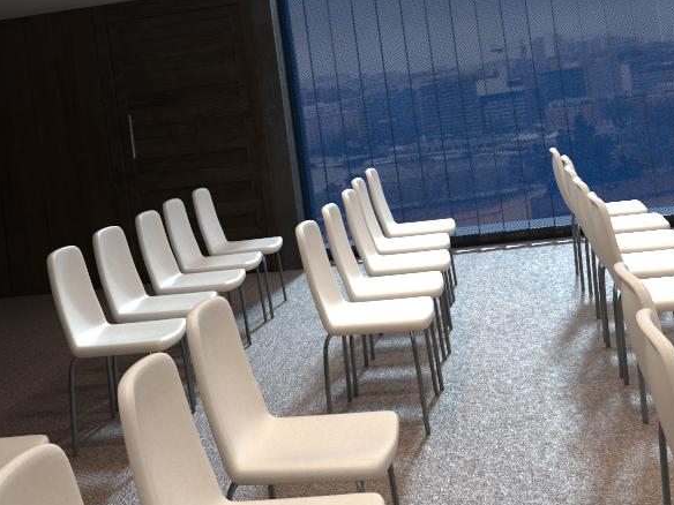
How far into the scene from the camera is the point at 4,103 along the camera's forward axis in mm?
8769

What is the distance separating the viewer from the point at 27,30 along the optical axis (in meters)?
8.62

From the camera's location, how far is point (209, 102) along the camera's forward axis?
8.53 meters

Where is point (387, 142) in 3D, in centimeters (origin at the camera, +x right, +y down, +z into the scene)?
(43, -93, 859)

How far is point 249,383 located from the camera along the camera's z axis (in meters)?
3.30

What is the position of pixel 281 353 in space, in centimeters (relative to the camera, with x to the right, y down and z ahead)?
(-33, 57, 603)

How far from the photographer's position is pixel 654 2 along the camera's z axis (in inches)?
319

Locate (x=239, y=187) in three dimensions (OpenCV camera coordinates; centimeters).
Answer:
(-83, -56, 865)

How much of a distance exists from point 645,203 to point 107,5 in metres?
4.81

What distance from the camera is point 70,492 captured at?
2.04m

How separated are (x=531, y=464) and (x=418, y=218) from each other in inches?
188

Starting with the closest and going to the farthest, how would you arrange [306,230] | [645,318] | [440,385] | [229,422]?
[645,318] < [229,422] < [306,230] < [440,385]

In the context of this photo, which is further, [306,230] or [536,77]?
[536,77]

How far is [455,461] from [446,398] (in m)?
0.77

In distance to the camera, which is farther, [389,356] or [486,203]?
[486,203]

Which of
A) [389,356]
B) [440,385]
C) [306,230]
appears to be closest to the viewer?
[306,230]

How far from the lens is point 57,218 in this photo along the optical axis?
8.89 metres

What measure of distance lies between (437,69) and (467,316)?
2.79 metres

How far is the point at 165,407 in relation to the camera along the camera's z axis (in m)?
2.60

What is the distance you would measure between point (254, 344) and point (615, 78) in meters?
3.88

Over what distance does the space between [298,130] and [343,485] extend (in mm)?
5035

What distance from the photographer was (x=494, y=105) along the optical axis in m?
8.38
